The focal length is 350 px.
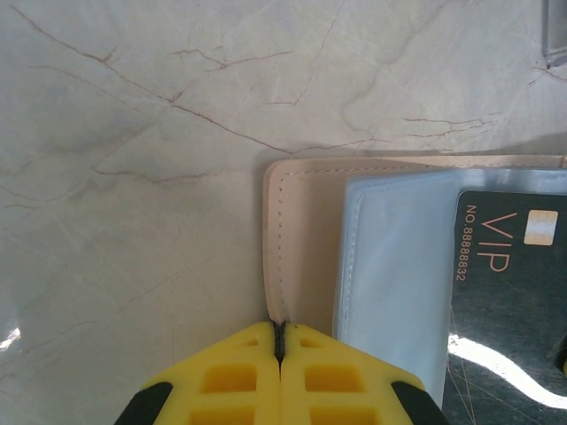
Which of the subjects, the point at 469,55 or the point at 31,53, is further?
the point at 469,55

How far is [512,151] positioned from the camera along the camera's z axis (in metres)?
0.117

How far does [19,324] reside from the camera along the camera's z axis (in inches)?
2.86

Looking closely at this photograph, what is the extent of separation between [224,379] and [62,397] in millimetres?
41

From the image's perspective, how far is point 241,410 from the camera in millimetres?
56

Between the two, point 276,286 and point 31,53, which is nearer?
point 31,53

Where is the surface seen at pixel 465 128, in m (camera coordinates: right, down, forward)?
(0.058, -0.026, 0.107)

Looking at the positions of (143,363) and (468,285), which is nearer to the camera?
(143,363)

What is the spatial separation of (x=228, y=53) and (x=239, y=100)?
0.010 meters

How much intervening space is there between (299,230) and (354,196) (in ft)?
0.057

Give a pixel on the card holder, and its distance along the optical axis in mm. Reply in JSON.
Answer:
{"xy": [306, 230], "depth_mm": 93}

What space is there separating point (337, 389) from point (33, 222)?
0.231 ft

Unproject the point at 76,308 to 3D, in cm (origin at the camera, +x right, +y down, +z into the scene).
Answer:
(-4.5, 2.1, 7.6)

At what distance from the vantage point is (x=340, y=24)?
0.281ft

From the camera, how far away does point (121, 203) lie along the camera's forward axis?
7.5 centimetres

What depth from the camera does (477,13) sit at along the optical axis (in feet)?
0.329

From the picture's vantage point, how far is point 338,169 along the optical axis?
0.305 feet

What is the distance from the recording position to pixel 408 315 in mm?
107
